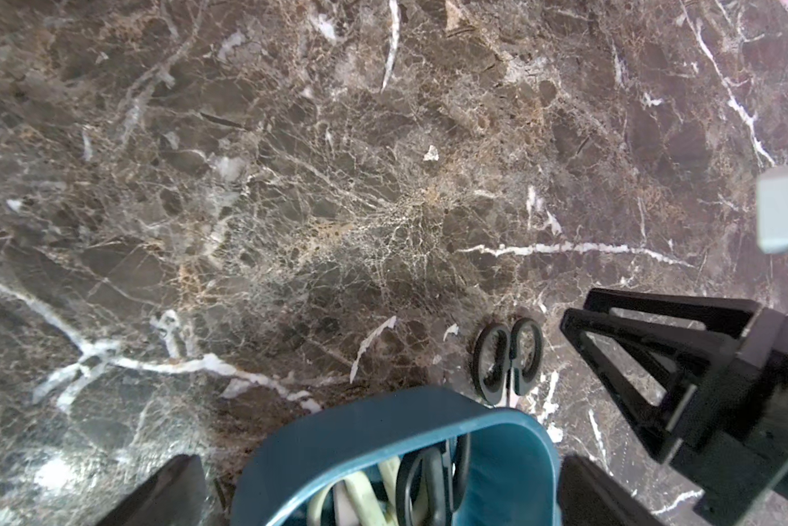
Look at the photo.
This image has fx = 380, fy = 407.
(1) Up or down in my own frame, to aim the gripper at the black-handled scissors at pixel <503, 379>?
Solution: Down
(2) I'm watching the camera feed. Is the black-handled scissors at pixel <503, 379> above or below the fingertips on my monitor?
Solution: Above
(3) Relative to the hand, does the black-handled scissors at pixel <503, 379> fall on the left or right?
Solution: Right
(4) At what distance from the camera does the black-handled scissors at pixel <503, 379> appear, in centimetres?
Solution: 25.5 centimetres
